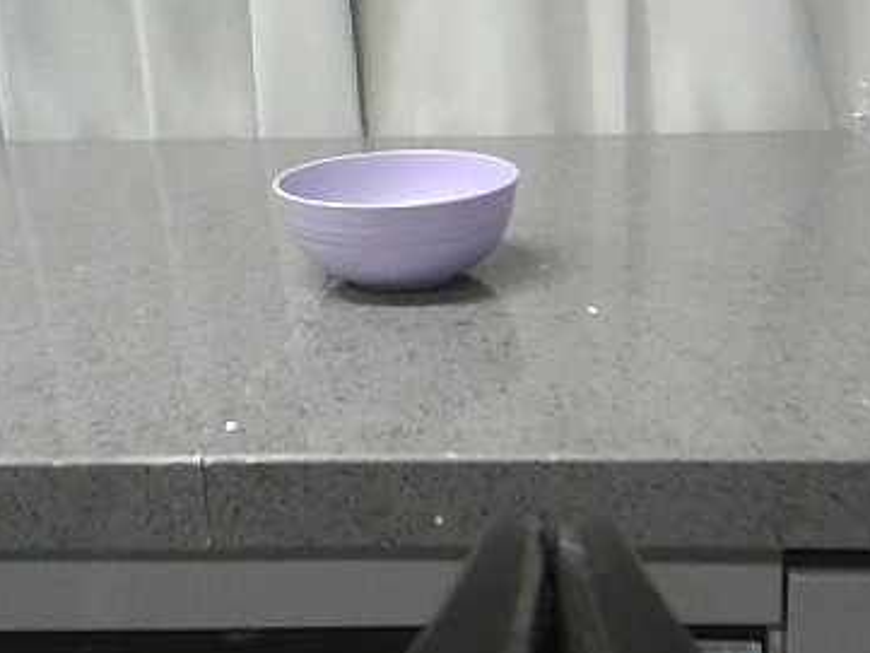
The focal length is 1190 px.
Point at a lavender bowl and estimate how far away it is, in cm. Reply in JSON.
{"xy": [391, 220], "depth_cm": 59.0}
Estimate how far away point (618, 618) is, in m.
0.094
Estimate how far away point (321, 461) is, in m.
0.456
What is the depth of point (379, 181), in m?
0.704
